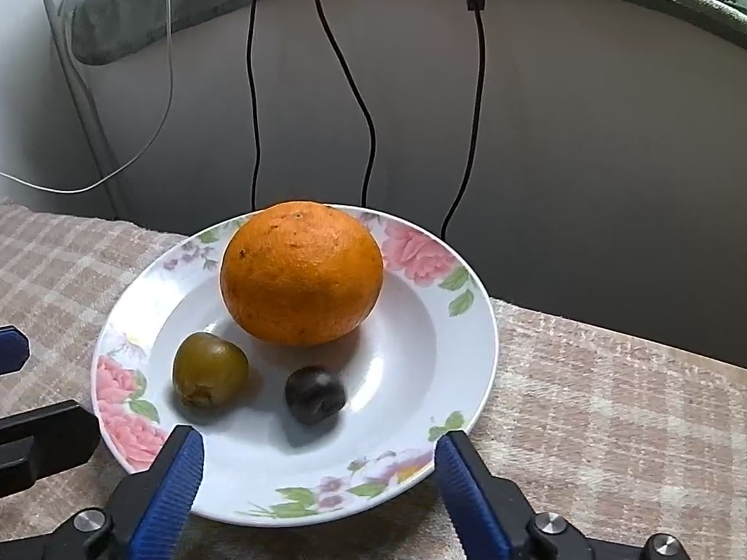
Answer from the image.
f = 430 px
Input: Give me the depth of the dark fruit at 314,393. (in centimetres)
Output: 16.6
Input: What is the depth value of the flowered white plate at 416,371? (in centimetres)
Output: 17.9
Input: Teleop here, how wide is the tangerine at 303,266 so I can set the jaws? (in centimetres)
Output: 6.8
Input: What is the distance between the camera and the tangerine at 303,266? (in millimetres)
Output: 164
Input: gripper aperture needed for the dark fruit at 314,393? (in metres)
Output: 0.023
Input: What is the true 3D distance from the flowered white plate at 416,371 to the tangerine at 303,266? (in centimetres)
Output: 6.5
